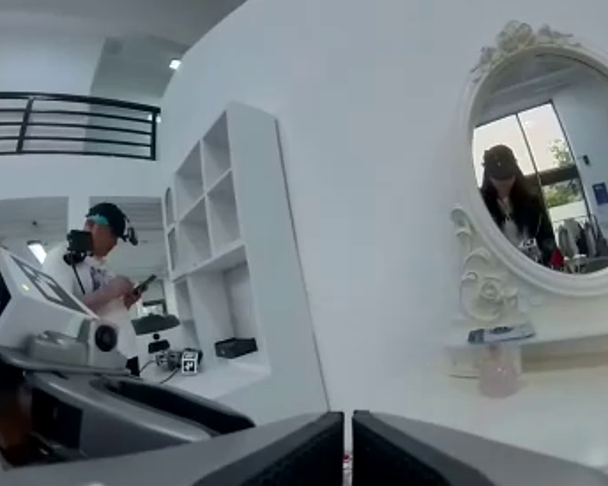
point (582, 370) camera range: 321 mm.
point (479, 283) to point (582, 370) dist: 312 mm.
straight-line distance point (142, 223) to point (442, 260): 3510 mm.
point (142, 223) distance to camera: 3212 mm.
depth of point (442, 260): 692 mm.
closer: point (479, 283) or point (319, 318): Point (479, 283).
depth of point (276, 407): 896 mm.
point (423, 36) distance from lens: 698 mm.
